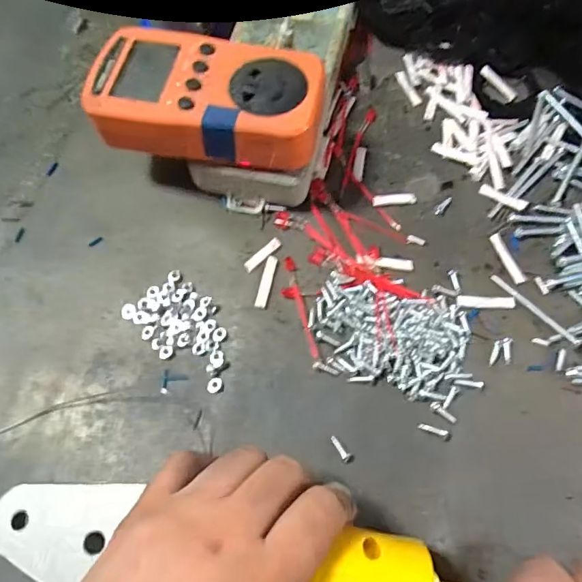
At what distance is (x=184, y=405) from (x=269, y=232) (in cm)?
11.7

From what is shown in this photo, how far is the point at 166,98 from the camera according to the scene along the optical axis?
252 mm

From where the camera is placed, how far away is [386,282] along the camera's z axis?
0.270 metres

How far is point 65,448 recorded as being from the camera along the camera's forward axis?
24.2cm

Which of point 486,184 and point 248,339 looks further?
point 486,184

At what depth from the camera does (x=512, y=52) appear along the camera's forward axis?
1.166 feet

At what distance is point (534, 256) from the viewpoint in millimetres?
280

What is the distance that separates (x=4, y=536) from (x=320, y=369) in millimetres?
165

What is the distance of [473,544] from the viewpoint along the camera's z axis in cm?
21.9

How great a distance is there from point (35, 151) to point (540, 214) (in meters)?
0.349

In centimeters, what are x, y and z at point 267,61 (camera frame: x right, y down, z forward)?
(-1.3, -13.1, 26.2)

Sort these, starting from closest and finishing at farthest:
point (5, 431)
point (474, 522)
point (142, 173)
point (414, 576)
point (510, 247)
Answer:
point (414, 576) → point (474, 522) → point (5, 431) → point (510, 247) → point (142, 173)

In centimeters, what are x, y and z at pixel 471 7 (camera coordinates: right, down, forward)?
(14.5, -22.8, 36.9)

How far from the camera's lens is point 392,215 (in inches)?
11.55

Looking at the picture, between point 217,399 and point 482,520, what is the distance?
0.476 feet

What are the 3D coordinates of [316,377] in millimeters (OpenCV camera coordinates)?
(14, 47, 250)

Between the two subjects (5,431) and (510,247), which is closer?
(5,431)

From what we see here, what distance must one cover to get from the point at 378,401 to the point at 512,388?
73mm

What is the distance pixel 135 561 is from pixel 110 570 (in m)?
0.010

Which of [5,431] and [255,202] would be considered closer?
[5,431]

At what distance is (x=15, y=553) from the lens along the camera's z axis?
19.9 centimetres

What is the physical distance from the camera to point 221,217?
0.299m

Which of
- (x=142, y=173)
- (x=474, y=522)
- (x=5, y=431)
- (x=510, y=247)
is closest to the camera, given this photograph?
(x=474, y=522)
